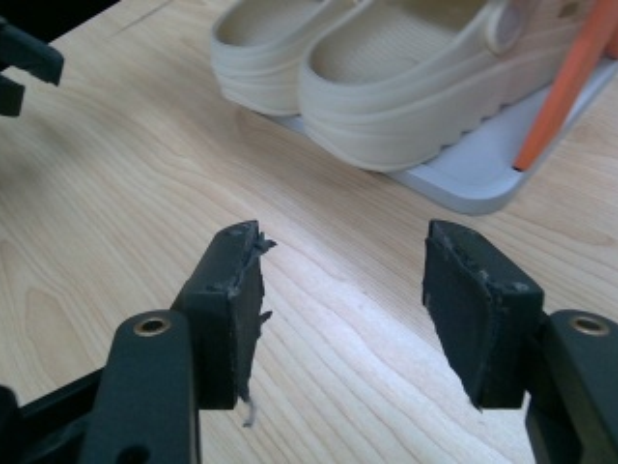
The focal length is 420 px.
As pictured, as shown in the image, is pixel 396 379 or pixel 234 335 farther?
pixel 396 379

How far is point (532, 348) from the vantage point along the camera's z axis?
0.07 m

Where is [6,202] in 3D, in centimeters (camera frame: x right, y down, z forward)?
(-22.8, -2.3, 31.6)

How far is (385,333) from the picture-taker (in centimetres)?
19.4

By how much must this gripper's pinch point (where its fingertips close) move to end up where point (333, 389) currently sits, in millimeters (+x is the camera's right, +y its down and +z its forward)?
(2, 63, 72)

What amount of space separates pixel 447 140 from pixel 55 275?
0.25 m

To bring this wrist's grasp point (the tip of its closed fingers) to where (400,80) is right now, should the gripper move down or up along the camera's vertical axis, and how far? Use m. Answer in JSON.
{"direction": "up", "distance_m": 0.078}

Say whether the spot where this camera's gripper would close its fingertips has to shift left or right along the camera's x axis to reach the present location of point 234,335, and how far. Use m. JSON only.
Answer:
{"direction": "left", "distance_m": 0.022}

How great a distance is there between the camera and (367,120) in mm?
206

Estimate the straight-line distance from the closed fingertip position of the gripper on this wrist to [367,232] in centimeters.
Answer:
11.8

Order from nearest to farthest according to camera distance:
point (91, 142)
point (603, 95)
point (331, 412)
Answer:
point (331, 412) < point (603, 95) < point (91, 142)

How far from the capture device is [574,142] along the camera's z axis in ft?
0.77

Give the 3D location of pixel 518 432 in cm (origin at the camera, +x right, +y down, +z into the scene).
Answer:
(8.0, 7.7, 16.0)

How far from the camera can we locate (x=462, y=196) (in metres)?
0.21

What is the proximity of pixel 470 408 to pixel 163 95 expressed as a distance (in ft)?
1.06

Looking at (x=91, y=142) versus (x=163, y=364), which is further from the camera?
(x=91, y=142)

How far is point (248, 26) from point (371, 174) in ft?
0.45

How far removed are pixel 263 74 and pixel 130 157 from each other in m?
0.13

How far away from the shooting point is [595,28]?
0.18 m

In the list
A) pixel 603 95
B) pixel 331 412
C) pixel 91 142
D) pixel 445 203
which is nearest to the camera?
pixel 331 412

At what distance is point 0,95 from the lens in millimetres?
249

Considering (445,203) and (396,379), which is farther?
(445,203)

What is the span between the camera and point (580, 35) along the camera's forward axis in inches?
7.25

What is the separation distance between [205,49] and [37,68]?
0.14 metres

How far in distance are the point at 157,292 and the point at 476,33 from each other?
21.2 centimetres

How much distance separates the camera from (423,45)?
0.808 ft

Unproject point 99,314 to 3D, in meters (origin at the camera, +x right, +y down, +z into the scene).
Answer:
(-0.118, 0.046, 0.235)
